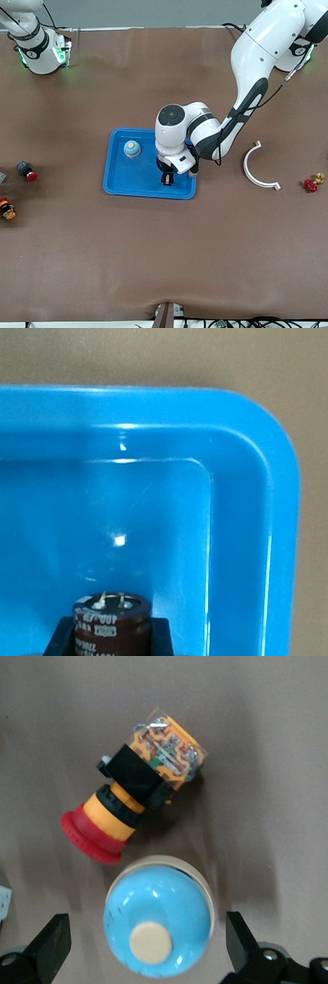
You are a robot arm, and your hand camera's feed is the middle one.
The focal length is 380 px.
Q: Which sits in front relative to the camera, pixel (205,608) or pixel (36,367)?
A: pixel (36,367)
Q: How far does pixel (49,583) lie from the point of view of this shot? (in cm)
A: 15.3
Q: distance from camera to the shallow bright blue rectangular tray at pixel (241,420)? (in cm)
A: 13.4
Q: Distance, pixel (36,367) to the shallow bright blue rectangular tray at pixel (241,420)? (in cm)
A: 8.0
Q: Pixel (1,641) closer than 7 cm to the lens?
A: No.
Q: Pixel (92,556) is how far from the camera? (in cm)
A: 15.6
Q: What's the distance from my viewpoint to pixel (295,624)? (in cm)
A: 19.0
